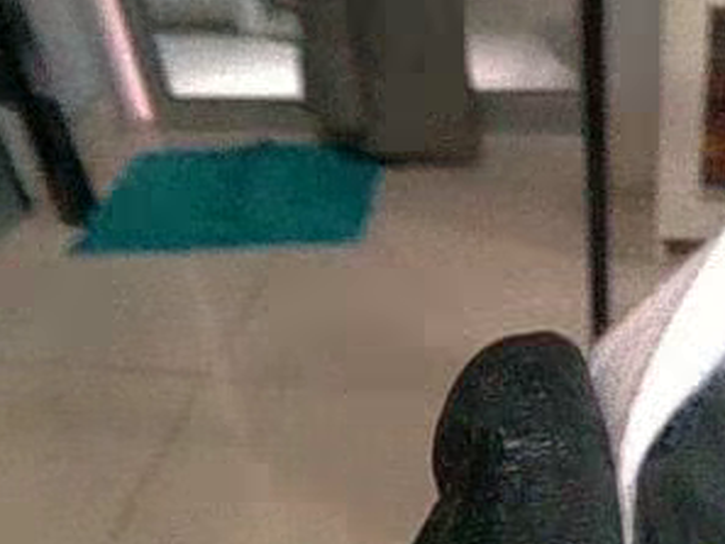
Query: Looking at this photo, what's the depth of the point at column 716, row 503 in cm? Number only.
Result: 6.1
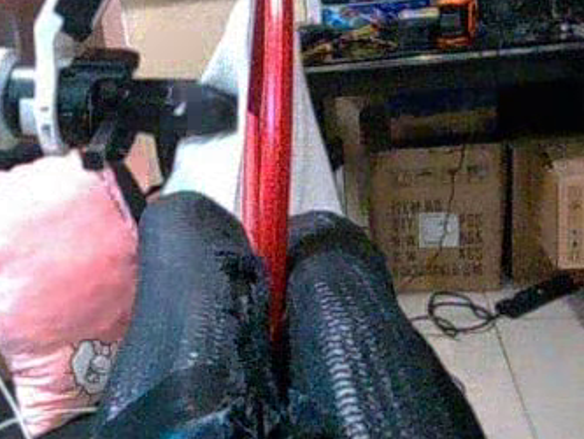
Query: Looking at this photo, what's the depth of the point at column 2, row 62 in cm? Number only.
Result: 40.7
